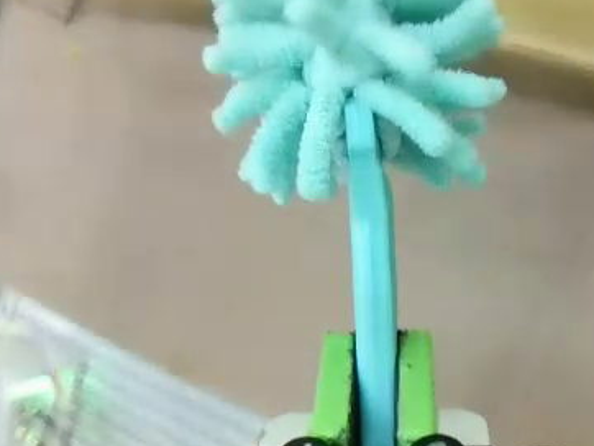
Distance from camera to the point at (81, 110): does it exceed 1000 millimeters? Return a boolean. False
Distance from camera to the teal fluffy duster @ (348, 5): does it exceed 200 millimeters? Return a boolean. False
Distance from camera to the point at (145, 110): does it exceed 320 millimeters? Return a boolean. True
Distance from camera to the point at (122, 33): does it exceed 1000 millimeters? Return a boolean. False
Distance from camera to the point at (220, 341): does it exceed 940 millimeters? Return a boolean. False
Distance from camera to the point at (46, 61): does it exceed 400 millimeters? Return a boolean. True
